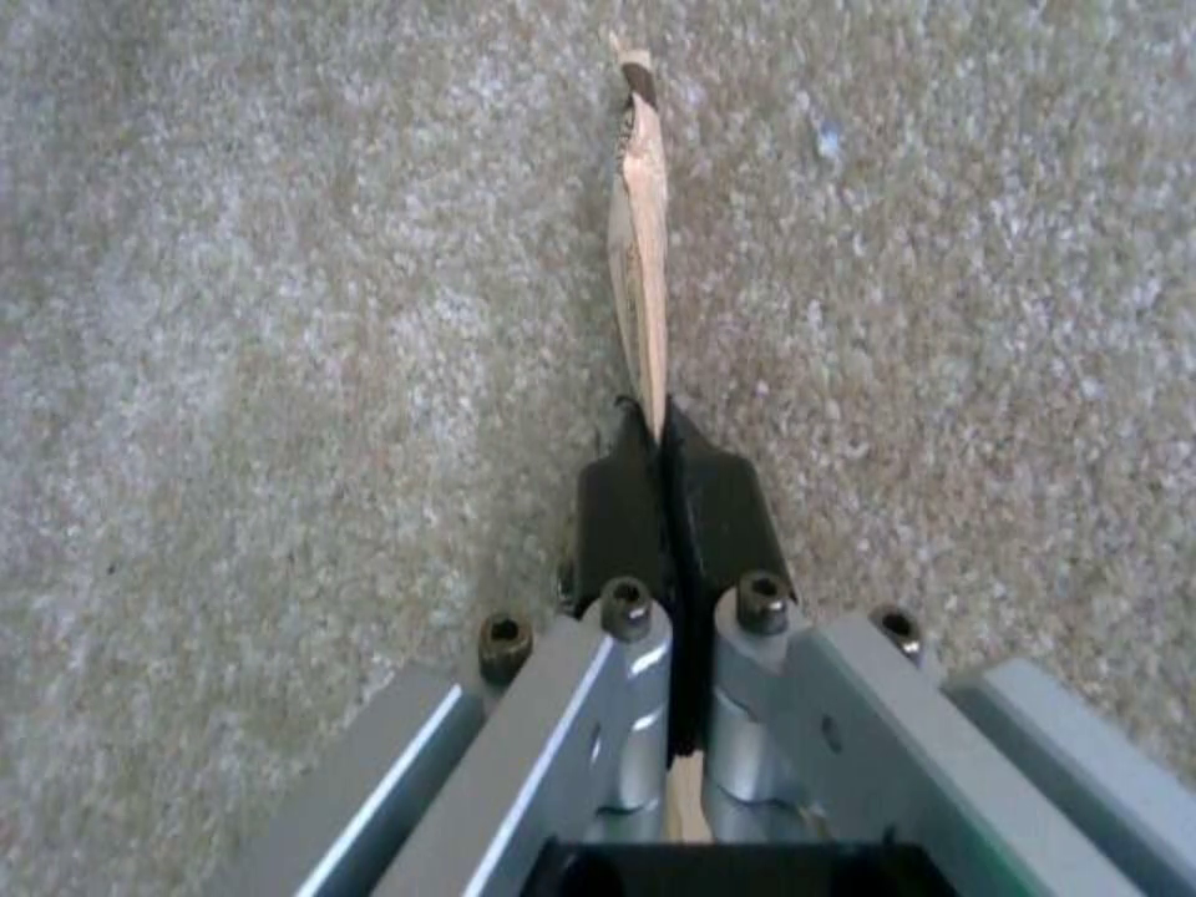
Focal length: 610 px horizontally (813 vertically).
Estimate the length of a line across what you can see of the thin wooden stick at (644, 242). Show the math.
True size ~ 1.3 cm
Opposite edges: (608, 242), (667, 243)
Apparent size = sqrt((667 - 608)**2 + (243 - 242)**2) = 59 px
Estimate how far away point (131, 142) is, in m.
0.18
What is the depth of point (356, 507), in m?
0.13
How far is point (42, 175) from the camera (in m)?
0.18
